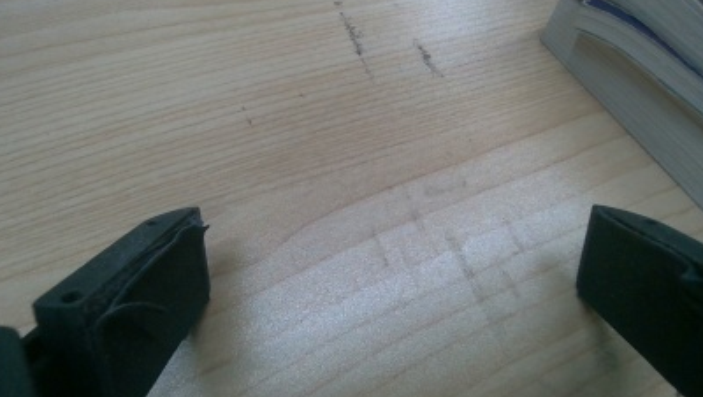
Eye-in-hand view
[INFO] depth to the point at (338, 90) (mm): 126
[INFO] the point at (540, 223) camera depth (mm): 104
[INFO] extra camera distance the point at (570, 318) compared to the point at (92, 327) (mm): 39
